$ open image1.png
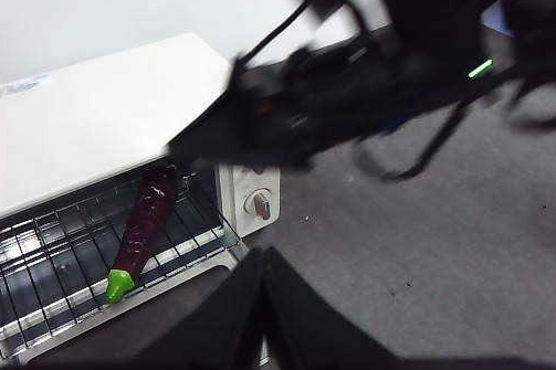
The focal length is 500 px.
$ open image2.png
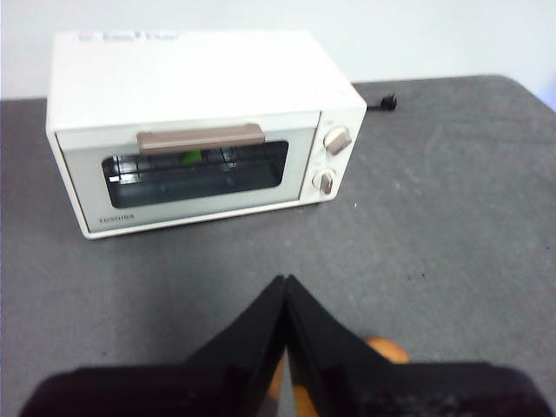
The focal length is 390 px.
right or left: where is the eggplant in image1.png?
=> left
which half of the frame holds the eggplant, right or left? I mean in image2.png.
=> left
